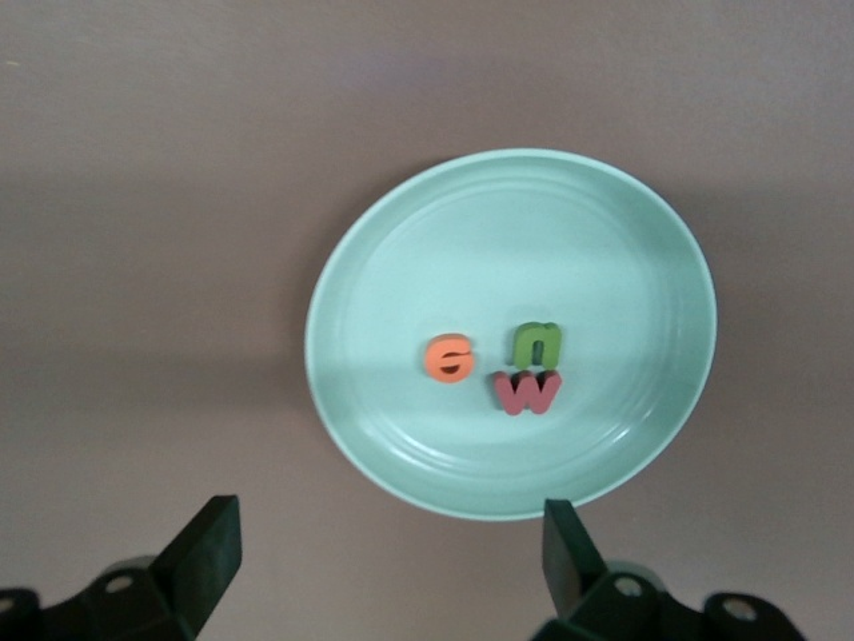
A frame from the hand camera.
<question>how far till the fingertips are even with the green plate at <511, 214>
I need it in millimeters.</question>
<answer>Still 92 mm.</answer>
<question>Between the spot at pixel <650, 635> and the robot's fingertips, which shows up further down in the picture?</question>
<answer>The spot at pixel <650, 635> is further down in the picture.</answer>
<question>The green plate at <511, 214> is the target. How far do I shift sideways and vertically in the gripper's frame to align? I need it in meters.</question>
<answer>Move the gripper 0.050 m right and 0.101 m up.</answer>
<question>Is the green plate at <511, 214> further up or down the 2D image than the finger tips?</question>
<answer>The green plate at <511, 214> is further up in the 2D image.</answer>
